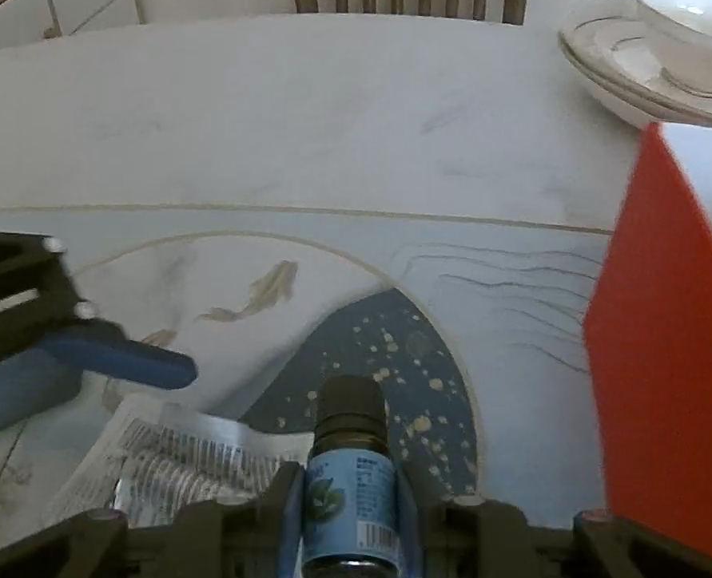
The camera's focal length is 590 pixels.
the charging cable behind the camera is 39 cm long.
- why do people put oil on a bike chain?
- oil cuts down friction and helps keep the chain from rusting.
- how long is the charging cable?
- 39 cm
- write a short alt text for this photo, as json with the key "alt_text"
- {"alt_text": "a small bottle held in a gripper above a marble-patterned table, with a red box and stacked dishes nearby"}
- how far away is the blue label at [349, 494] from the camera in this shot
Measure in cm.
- 12.6 cm
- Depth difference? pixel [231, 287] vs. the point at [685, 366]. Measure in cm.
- 13.8 cm
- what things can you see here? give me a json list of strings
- ["small bottle", "gripper fingers", "red box", "stacked dishes", "crumpled packet with printed text", "black and blue object", "marble-patterned table surface"]
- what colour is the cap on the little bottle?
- the cap is black.
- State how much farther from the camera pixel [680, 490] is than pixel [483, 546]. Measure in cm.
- 6.1 cm
